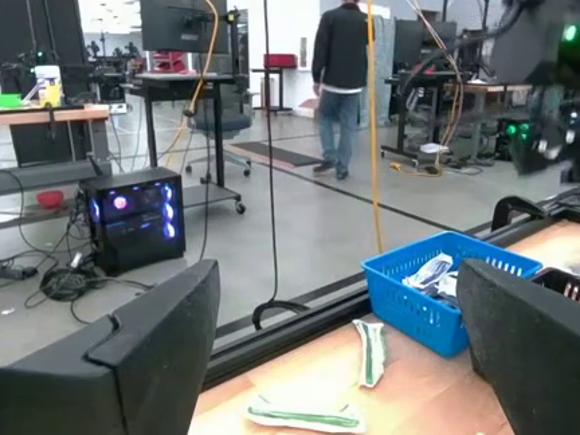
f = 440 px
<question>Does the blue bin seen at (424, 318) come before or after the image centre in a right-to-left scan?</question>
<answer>before</answer>
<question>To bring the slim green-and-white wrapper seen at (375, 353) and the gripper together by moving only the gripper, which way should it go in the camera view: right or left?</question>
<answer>right</answer>
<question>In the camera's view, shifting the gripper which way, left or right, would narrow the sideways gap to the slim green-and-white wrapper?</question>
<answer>right</answer>
